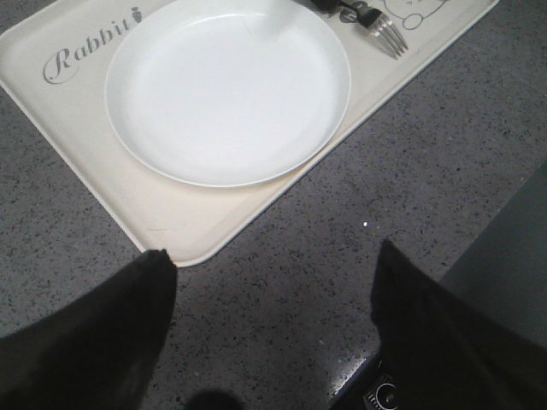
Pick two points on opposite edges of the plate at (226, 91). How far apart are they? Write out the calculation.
Physical span ≈ 18.3 cm
Edges: (105, 93), (349, 93)
Span in pixels = 349 - 105 = 244 px
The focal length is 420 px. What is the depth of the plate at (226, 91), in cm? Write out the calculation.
Distance = focal length · physical span / span in pixels = 420 · 18.3 / 244 = 31.5 cm
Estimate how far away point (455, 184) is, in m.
0.30
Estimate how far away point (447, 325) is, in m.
0.08
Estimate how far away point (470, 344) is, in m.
0.07
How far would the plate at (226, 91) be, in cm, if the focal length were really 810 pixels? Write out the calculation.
Distance = focal length · physical span / span in pixels = 810 · 18.3 / 244 = 60.8 cm
